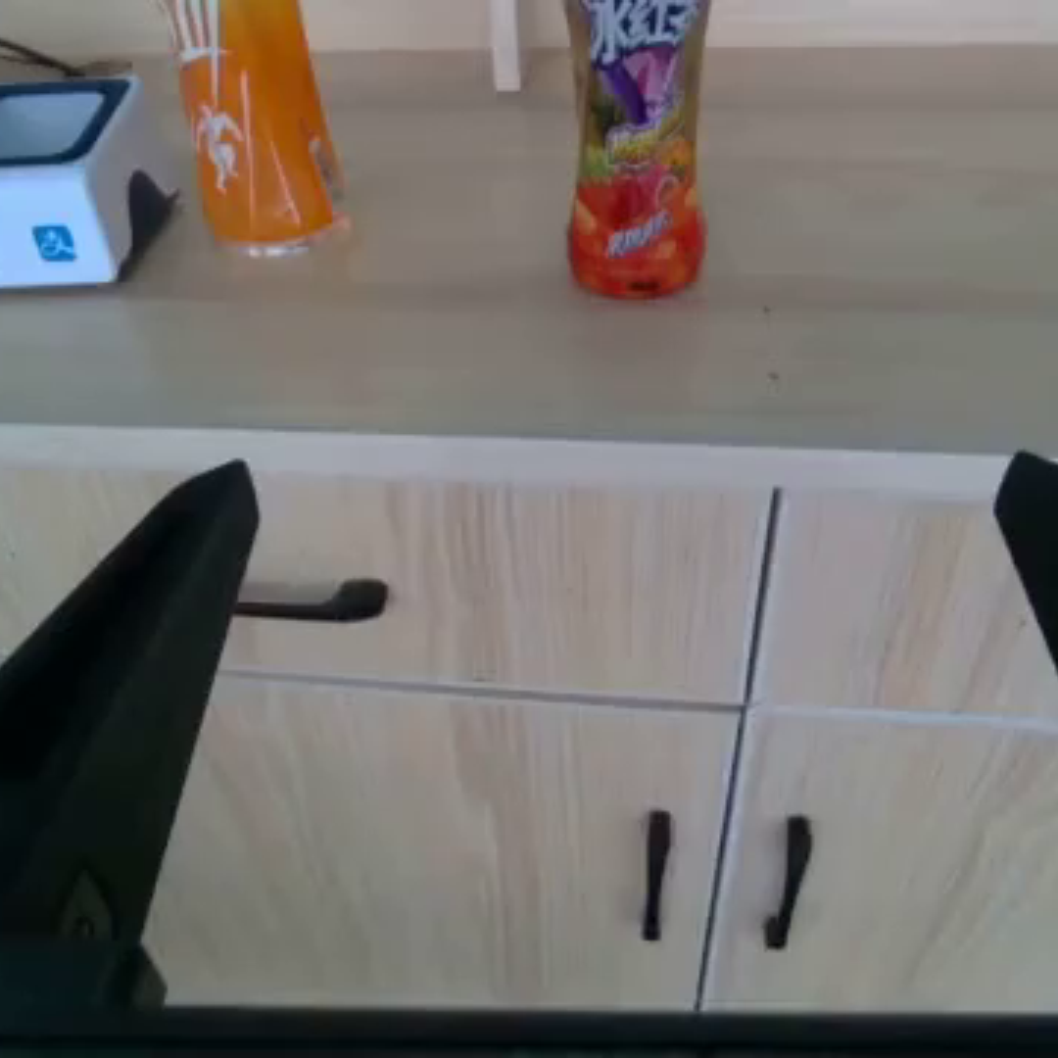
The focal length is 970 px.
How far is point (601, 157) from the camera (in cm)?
38.6
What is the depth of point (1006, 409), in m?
0.371
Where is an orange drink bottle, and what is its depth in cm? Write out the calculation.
Position in the image: (268, 177)
Endpoints: (193, 132), (320, 108)
Size in the image = sqrt((320 - 193)**2 + (132 - 108)**2) = 129 px
Real size ~ 5.8 cm
Distance from the camera = focal length * real size / size in the image = 970 * 5.8 / 129 = 43.6 cm
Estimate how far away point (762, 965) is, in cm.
66.2
